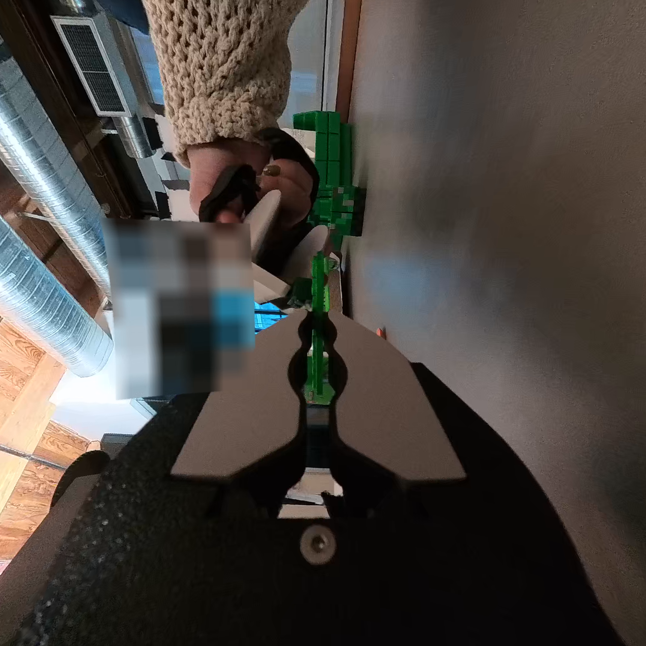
depth of the surface at (553, 229) ... 10cm
nearer to lens (the surface at (69, 462) / the surface at (499, 475)) ... the surface at (499, 475)
camera range to the surface at (588, 100) ... 9cm
